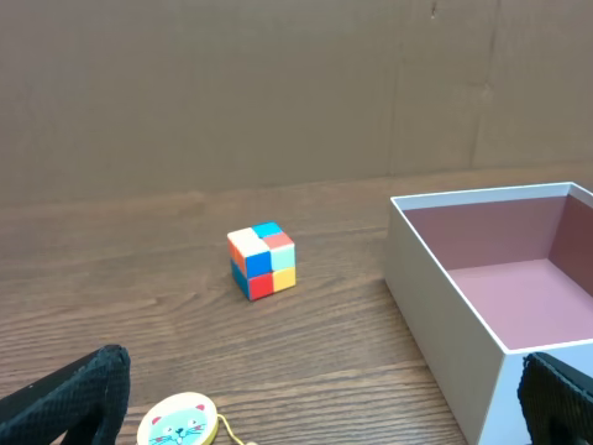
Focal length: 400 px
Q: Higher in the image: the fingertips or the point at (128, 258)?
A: the point at (128, 258)
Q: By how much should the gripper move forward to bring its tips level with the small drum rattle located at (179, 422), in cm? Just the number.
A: 10.4
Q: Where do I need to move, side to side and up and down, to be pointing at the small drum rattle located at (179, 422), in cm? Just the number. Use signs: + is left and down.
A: (9.5, 15.6)
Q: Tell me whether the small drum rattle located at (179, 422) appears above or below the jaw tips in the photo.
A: below
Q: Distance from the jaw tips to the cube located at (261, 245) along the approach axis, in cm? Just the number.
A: 25.3
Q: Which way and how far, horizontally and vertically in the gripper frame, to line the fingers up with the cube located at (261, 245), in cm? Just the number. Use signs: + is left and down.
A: (6.0, 10.8)
